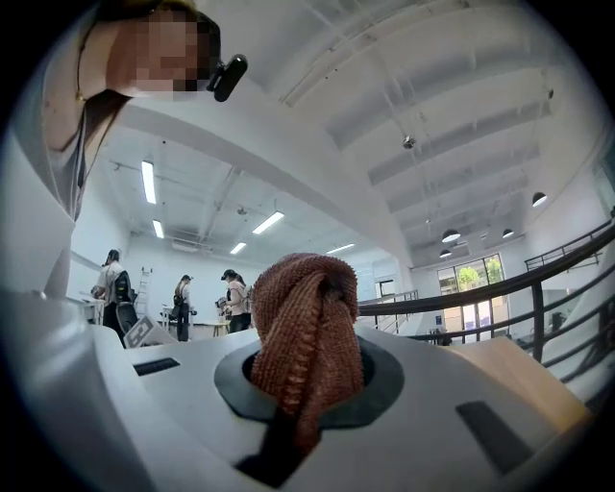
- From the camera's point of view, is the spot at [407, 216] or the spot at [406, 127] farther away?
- The spot at [407, 216].
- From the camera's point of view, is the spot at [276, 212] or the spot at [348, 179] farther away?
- The spot at [276, 212].
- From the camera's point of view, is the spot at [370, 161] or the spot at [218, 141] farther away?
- The spot at [370, 161].
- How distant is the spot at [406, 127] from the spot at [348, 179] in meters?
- 1.59 m.
